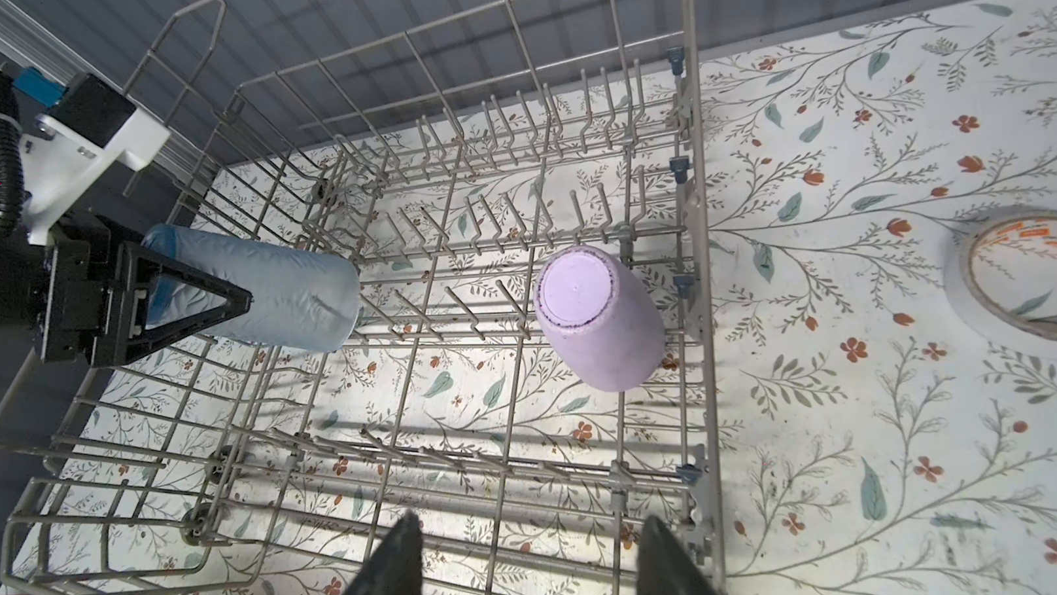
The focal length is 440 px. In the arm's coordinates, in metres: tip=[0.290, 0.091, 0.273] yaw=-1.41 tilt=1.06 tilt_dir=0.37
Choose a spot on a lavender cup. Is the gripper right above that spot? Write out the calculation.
Lavender cup: pixel (598, 315)
Where the gripper would land: (655, 565)
Offset right in the picture ≈ 0.002 m
Offset up in the picture ≈ 0.107 m
Picture right, in the arm's axes = (cos(yaw), sin(yaw)) = (cos(-1.41), sin(-1.41)) = (0.160, -0.987)
Picture up, in the arm's axes = (-sin(yaw), cos(yaw)) = (0.987, 0.160)
Move = offset right * picture right + offset up * picture up = 0.002 * (0.160, -0.987) + 0.107 * (0.987, 0.160) = (0.106, 0.015) m
Goal = tip + move = (0.290, 0.091) + (0.106, 0.015) = (0.396, 0.106) m
Length of the move = sqrt(0.106^2 + 0.015^2) = 0.107 m
Lined up (within 0.02 m)? 0.107 >= 0.02, so no
